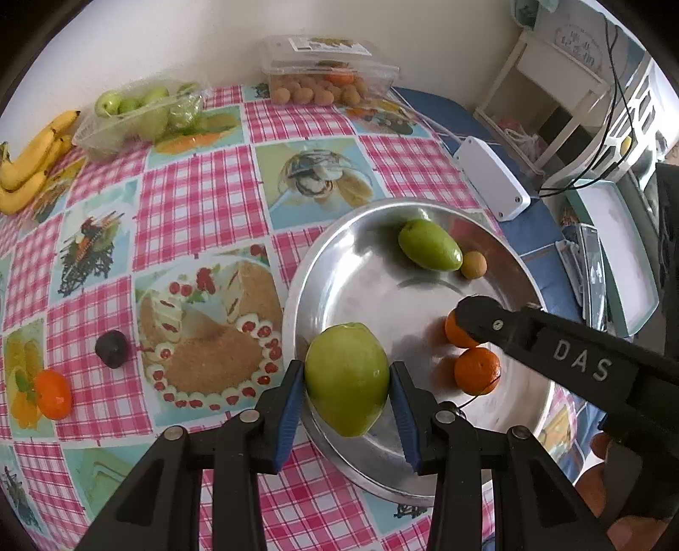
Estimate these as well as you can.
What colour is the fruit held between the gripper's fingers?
The held fruit is green.

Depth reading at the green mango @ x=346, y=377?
10.0 centimetres

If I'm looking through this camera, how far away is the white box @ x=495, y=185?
25.4 centimetres

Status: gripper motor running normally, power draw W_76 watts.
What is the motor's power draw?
W_76 watts

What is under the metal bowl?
a patterned tablecloth

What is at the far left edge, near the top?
It is a bunch of bananas.

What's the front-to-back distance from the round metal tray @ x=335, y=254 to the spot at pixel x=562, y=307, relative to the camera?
7.1 centimetres

